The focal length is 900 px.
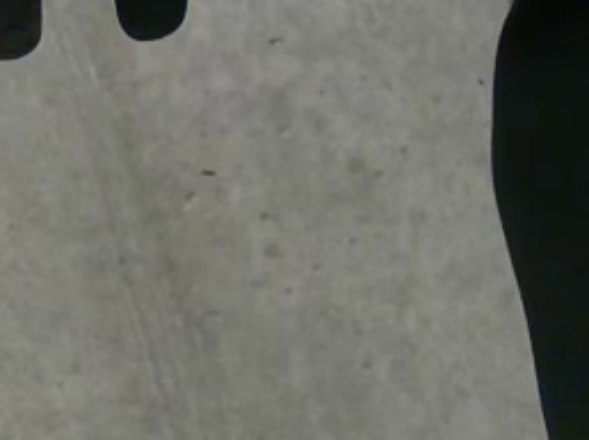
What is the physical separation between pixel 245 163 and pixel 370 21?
16.8cm

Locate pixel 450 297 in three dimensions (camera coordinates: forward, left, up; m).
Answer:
(0.777, -0.130, -0.067)

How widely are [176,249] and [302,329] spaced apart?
0.394ft

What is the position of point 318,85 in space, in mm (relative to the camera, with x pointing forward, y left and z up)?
(760, -17, 107)

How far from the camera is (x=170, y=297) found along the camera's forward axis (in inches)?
26.80

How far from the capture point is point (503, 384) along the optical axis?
2.573 feet

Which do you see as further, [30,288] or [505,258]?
[505,258]

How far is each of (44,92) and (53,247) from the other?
0.116 meters

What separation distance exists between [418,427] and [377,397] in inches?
1.79

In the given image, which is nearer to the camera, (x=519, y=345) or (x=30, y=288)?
(x=30, y=288)

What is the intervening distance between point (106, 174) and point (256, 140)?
0.126m

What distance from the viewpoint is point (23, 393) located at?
0.625 meters

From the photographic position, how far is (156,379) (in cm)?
66.6

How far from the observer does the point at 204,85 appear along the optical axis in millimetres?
721

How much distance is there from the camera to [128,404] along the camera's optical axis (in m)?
0.654

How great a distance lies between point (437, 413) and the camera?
755 millimetres

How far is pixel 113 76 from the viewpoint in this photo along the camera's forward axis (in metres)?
0.693

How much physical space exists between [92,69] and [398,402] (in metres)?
0.360

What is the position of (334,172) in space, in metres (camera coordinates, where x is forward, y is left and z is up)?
(0.753, -0.031, 0.037)

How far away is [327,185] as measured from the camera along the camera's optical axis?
748 millimetres
